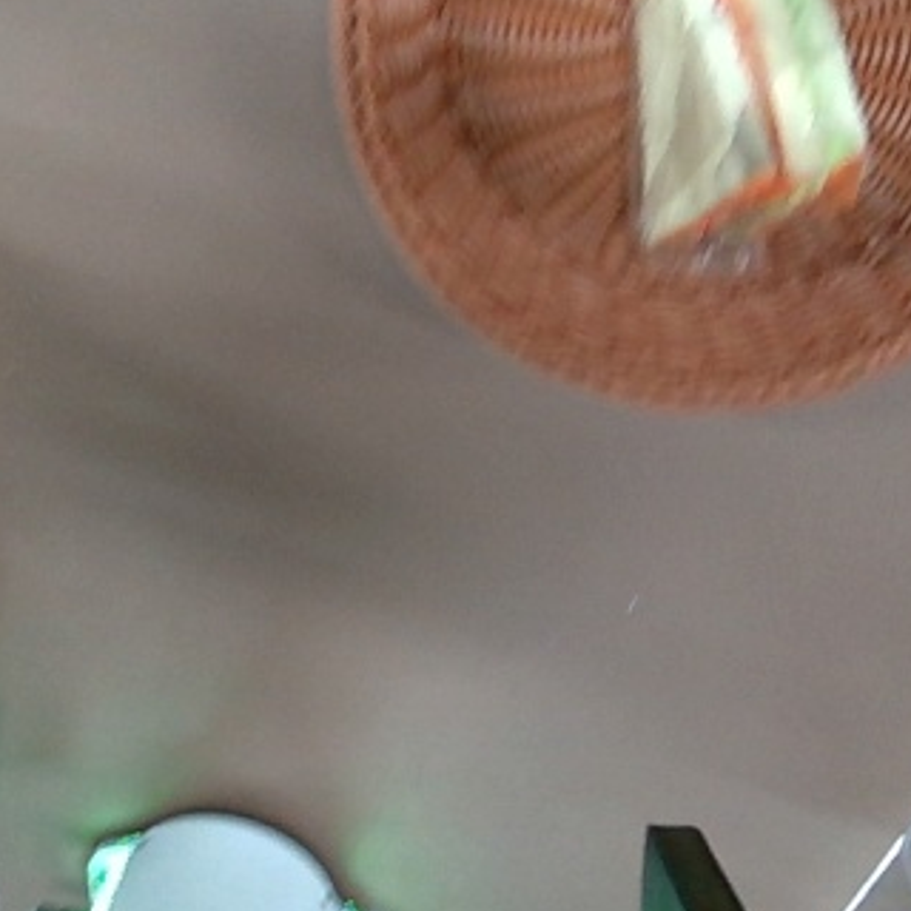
> In this wrist-cam shot, is the basket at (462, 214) right of the fingers?
yes
> side-to-side offset of the sandwich from fingertips
[millimeters]
right: 123mm
> Tell me whether the jaws would still fall short of the basket once pushed 470mm along their axis.
no
> How far ahead along the tool axis is the sandwich from the TCP in millimeters?
224mm
> In the camera on the hand, the sandwich is how much up or down from the gripper center line in millimeters?
up: 165mm
